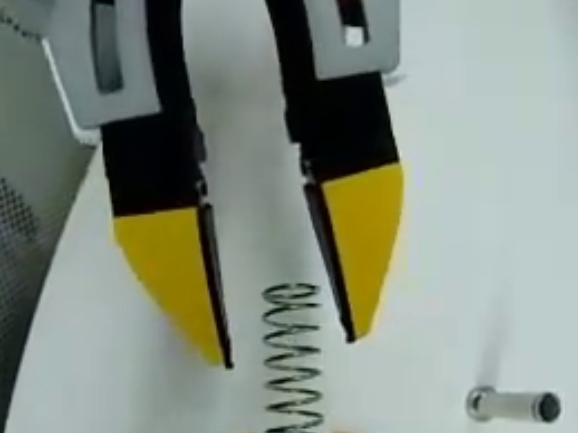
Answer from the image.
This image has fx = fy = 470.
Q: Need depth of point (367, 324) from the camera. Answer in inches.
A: about 4.8 inches
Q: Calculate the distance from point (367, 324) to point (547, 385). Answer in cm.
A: about 14.2 centimeters
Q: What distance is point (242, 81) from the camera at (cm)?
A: about 24.5 centimeters
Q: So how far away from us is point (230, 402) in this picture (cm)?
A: about 18.9 centimeters
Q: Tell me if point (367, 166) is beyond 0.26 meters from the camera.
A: no
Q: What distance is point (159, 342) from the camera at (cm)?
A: about 19.6 centimeters
